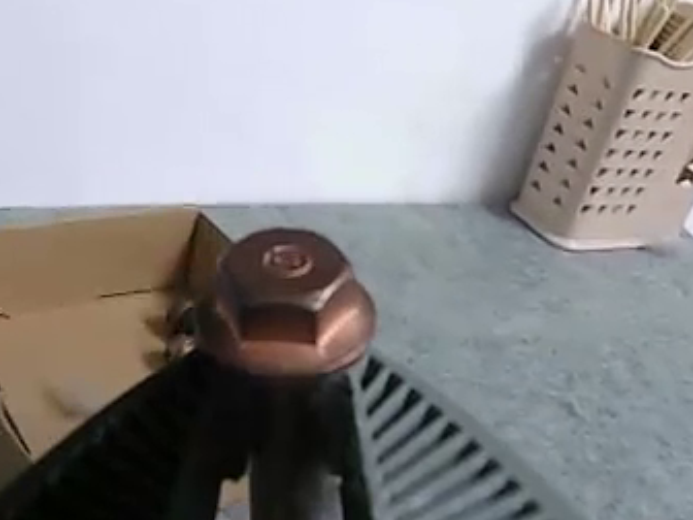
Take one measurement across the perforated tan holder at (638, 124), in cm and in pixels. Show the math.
True size ≈ 15.3 cm
Opposite edges: (598, 249), (665, 58)
Apparent size = √((665 − 598)² + (249 − 58)²) = 202 px
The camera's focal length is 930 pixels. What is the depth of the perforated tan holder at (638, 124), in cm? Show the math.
Depth = focal length × true size ÷ apparent size = 930 × 15.3 ÷ 202 = 70.4 cm
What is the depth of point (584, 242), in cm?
69.9
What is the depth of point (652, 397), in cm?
54.3
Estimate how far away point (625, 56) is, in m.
0.637
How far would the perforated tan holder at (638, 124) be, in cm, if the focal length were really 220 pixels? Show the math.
Depth = focal length × true size ÷ apparent size = 220 × 15.3 ÷ 202 = 16.7 cm
